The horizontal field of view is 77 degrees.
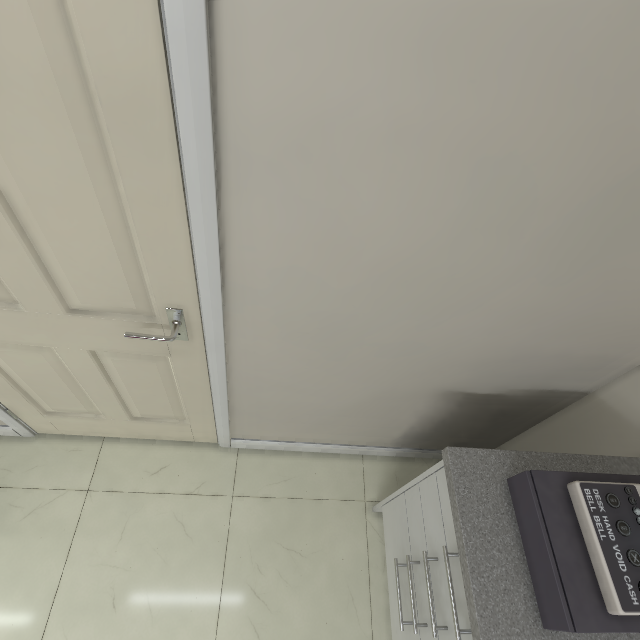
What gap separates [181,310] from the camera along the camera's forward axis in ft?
3.319

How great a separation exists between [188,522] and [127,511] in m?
0.255

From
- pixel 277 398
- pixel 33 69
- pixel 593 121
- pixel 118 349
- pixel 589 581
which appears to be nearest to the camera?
pixel 33 69

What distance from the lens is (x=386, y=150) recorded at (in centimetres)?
65.1

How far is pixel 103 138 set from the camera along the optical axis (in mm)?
651

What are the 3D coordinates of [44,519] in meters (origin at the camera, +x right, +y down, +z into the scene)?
(-1.104, 0.799, 1.620)

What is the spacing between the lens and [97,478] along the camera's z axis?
1.733 m

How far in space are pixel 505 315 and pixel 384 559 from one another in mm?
1276

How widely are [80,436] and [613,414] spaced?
2101 mm

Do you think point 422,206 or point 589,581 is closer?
point 422,206

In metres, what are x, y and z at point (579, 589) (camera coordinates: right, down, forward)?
(0.554, 0.575, 0.864)

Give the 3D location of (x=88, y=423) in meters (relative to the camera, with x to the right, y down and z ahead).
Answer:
(-0.965, 0.432, 1.686)

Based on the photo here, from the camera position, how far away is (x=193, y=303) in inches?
39.18

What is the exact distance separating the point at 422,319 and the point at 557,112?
54.7 cm

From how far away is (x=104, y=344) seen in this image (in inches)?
45.63

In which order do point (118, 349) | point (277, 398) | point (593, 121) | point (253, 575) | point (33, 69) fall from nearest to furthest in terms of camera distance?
point (33, 69), point (593, 121), point (118, 349), point (277, 398), point (253, 575)

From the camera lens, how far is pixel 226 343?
1147mm

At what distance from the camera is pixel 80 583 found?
1.526 m

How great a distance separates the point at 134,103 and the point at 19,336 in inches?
33.72

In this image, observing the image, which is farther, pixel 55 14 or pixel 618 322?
pixel 618 322

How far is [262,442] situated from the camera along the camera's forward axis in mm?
1841

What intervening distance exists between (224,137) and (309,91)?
152 millimetres

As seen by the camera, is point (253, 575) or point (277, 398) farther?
point (253, 575)
